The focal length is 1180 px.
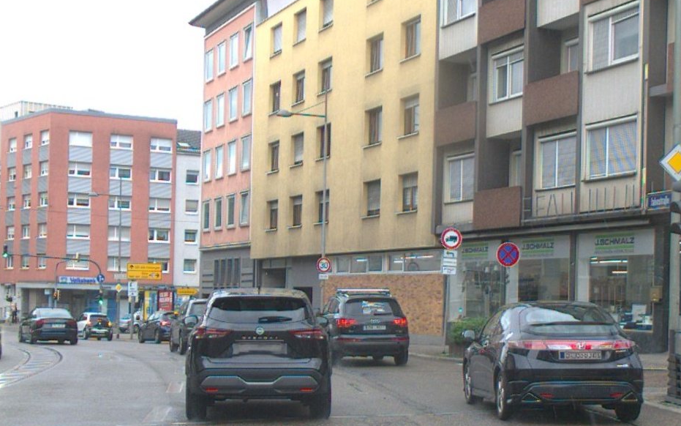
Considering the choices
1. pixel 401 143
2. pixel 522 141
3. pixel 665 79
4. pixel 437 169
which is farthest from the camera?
pixel 401 143

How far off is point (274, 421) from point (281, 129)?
1731 inches

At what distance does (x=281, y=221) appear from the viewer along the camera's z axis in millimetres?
56887

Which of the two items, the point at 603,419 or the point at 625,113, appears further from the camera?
the point at 625,113

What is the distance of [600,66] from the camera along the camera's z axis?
3343cm

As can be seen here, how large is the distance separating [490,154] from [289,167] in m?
18.4

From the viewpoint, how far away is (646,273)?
127ft

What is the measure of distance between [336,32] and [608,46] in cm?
2027

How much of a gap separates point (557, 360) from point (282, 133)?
44086 millimetres

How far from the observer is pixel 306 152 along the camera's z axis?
5431cm

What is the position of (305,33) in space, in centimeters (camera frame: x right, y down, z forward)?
(-166, -800, 5578)

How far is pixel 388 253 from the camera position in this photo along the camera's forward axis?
47000mm

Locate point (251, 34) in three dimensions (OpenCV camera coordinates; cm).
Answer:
(-480, -918, 6423)

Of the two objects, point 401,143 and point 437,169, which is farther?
point 401,143

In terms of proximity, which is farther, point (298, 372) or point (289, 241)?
point (289, 241)

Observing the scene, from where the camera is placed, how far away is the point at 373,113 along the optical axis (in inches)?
1907

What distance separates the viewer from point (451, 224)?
135ft

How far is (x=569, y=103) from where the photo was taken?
34434 mm

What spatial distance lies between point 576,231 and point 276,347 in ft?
73.6

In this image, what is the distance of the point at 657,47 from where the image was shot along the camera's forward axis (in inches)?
1236

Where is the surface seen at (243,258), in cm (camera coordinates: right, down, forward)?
(-523, 232, 6365)

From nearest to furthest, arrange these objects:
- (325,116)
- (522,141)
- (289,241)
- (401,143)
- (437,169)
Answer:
(522,141) < (437,169) < (401,143) < (325,116) < (289,241)

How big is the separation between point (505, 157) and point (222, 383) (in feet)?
88.8
